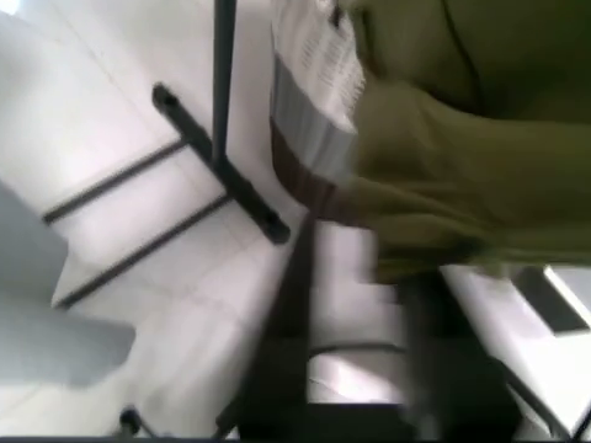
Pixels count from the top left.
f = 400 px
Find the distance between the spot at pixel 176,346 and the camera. around 0.672m
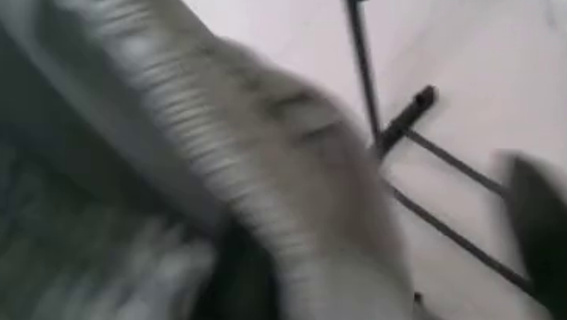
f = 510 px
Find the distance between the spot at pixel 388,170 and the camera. around 1.124m
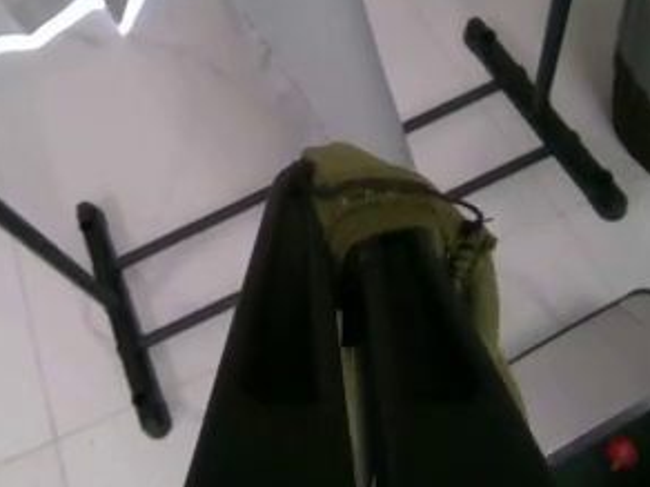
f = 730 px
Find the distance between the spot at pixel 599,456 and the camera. around 0.692m
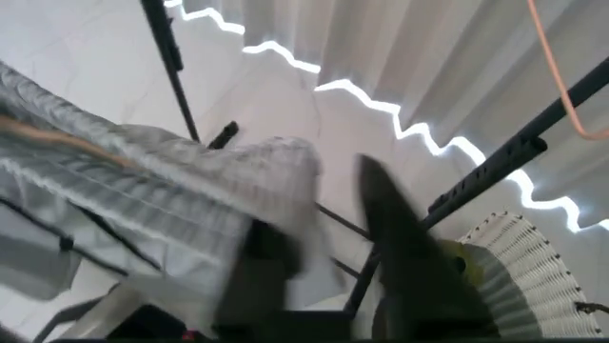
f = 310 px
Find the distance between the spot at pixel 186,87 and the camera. around 1.328m
